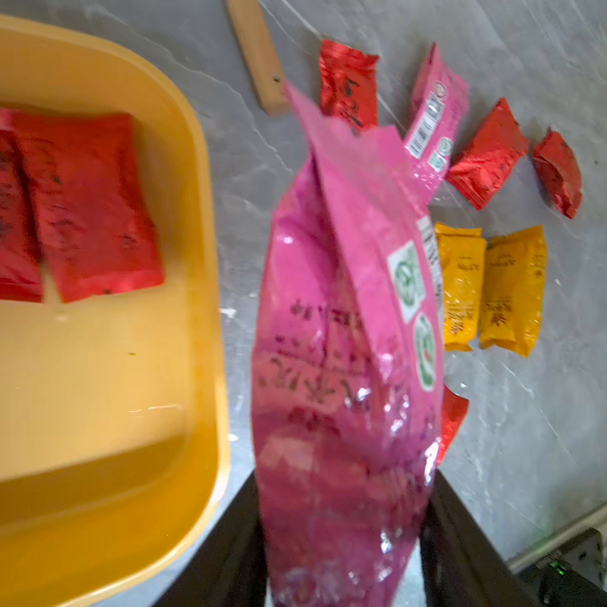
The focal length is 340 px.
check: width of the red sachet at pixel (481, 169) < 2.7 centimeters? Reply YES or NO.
NO
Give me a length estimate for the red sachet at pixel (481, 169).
Estimated 8.9 centimeters.
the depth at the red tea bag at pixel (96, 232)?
It's about 18.9 centimeters away.
